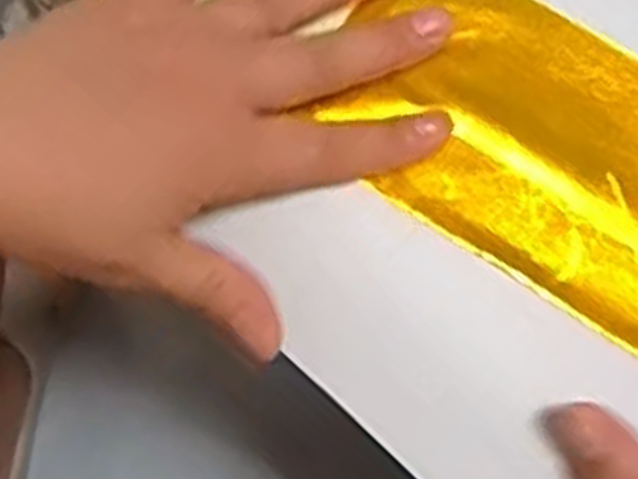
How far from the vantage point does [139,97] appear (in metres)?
0.347

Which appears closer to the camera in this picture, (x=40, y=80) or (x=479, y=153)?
(x=40, y=80)

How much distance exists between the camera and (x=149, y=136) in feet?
1.139

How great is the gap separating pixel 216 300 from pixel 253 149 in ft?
0.159

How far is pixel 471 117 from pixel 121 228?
0.124 metres

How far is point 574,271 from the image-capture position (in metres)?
0.382

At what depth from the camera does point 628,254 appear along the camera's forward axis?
0.384m

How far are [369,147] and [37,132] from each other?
10.6cm

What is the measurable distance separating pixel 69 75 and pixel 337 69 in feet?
0.288

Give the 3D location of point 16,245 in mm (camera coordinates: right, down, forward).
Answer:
(-90, 2, 340)

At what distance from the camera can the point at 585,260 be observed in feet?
1.255

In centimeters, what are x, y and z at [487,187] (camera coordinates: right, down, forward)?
(5.6, -1.8, 38.3)

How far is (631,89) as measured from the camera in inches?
15.60

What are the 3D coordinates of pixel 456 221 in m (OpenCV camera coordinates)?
(0.045, -0.006, 0.382)

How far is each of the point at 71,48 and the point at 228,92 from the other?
5.1 cm

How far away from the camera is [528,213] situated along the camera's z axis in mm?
383

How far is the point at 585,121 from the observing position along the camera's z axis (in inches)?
15.47

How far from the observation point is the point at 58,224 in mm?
341

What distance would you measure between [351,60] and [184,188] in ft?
0.236
